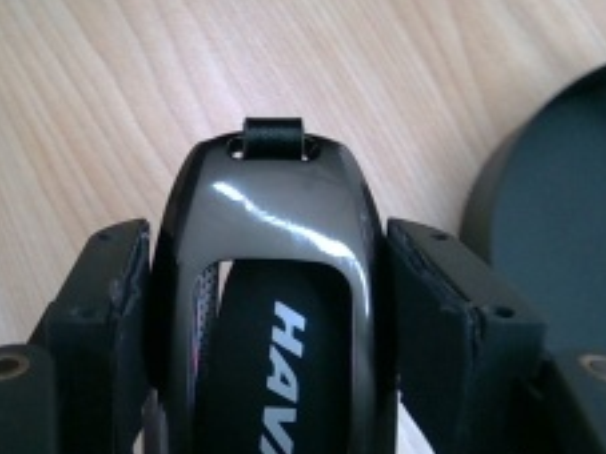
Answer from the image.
Find the depth of the spot at pixel (321,300). (Unit: meters) 0.084 m
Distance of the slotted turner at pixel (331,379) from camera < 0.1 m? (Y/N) slotted turner not visible
Depth to the glossy black key fob at pixel (276,313), please. (Unit: meters) 0.082 m
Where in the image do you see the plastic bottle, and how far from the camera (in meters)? not visible
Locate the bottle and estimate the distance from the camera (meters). bottle not found
